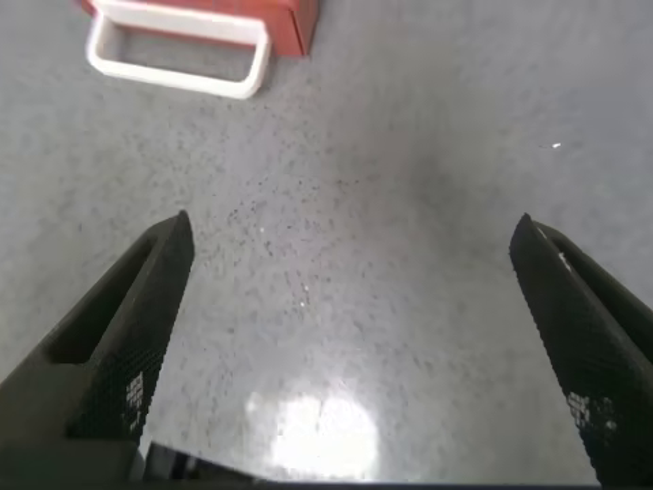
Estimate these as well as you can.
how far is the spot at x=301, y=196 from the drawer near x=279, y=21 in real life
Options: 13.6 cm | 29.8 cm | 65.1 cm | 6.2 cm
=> 13.6 cm
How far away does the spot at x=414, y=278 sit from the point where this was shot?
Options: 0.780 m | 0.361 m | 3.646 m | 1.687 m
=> 0.361 m
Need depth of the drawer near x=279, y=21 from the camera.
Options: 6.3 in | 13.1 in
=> 13.1 in
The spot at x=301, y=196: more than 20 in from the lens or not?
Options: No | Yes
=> No
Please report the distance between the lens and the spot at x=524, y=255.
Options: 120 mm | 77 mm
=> 120 mm
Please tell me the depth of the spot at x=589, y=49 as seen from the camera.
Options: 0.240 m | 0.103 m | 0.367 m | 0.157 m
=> 0.367 m
